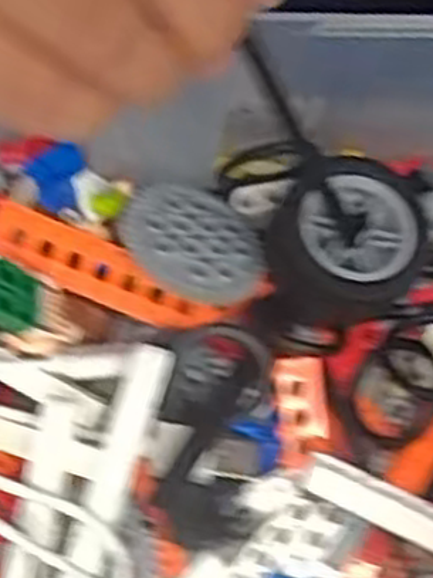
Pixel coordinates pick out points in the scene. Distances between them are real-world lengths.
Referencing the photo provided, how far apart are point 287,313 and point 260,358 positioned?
2.1 centimetres

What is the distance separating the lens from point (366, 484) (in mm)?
259

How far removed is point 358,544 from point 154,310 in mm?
83

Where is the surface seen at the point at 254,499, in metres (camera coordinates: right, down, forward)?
(0.010, 0.056, 0.270)

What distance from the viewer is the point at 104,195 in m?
0.281

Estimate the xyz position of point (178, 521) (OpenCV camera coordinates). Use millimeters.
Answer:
(-10, 59, 258)

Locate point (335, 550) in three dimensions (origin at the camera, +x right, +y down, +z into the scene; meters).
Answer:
(0.031, 0.069, 0.268)

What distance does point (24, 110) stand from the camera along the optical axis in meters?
0.187

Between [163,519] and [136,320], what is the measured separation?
0.182 ft

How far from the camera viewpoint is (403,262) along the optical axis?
0.274 m

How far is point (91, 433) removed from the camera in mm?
260

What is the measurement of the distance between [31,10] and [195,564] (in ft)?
0.491

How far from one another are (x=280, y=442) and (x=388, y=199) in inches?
2.80

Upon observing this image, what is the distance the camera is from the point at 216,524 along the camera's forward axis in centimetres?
26.1

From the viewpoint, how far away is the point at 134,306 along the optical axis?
278mm

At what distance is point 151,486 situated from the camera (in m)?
0.258

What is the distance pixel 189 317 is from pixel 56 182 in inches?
2.01

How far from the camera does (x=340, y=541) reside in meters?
0.267
